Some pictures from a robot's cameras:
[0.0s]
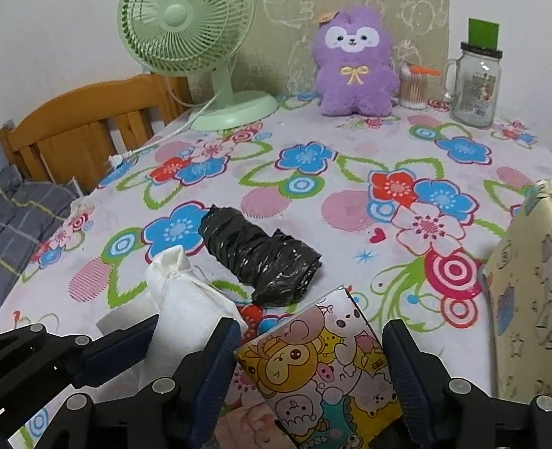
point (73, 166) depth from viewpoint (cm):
86.1
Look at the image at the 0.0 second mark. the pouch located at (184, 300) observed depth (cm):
14.0
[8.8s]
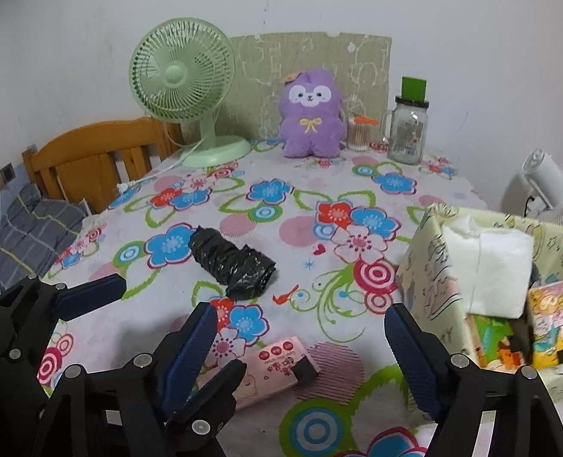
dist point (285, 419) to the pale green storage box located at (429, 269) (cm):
15.0
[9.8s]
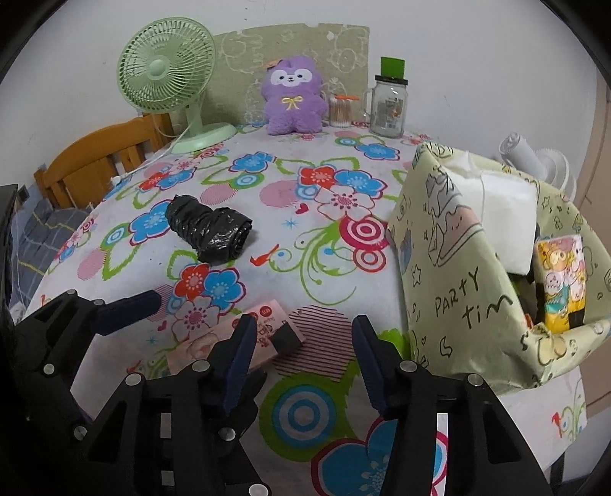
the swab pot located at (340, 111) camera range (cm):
45.7
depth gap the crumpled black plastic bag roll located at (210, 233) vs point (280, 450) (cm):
8.3
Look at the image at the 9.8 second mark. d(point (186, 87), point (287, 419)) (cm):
51.8
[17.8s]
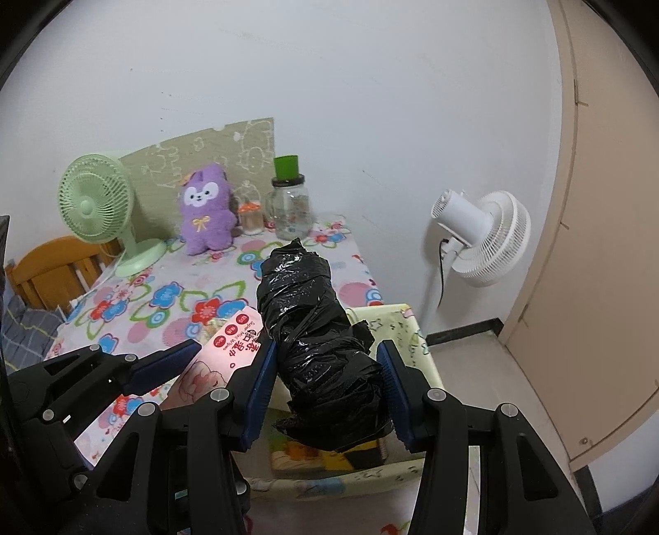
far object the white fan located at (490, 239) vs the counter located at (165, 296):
white fan
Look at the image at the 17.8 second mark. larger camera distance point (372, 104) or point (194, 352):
point (372, 104)
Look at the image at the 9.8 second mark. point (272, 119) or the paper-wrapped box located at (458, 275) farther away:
point (272, 119)
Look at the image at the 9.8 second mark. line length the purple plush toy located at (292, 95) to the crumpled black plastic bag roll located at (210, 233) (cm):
39.3
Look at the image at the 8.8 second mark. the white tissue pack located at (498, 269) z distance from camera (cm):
15.0
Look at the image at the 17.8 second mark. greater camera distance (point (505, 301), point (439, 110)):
point (505, 301)
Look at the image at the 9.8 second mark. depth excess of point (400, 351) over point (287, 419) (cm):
2.6
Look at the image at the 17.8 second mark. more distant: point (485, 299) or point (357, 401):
point (485, 299)
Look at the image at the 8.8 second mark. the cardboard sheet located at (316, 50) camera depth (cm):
52.7
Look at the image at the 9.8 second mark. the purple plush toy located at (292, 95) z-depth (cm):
40.3
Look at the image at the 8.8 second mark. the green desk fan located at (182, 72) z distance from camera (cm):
39.1
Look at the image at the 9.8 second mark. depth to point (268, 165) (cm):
33.9
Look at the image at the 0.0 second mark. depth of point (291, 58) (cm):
57.3
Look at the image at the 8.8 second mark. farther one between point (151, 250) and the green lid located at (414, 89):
green lid located at (414, 89)
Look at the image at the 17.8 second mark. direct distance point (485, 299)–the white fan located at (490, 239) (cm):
64.4
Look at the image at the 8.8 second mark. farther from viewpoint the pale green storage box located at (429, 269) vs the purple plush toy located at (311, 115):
purple plush toy
